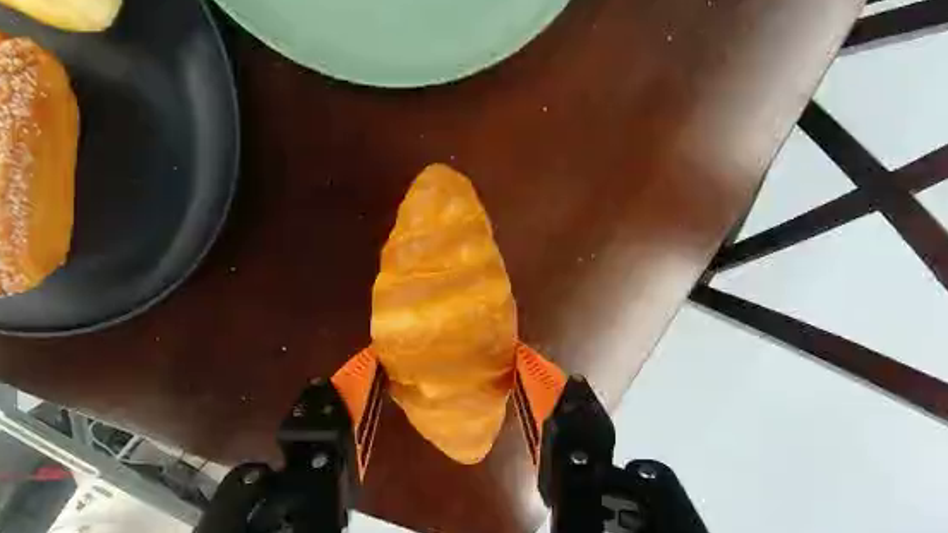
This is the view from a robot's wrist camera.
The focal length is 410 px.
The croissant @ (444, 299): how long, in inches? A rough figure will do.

around 5 inches

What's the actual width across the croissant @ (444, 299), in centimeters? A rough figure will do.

Roughly 6 centimeters.

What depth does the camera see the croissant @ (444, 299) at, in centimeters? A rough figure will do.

Around 16 centimeters.

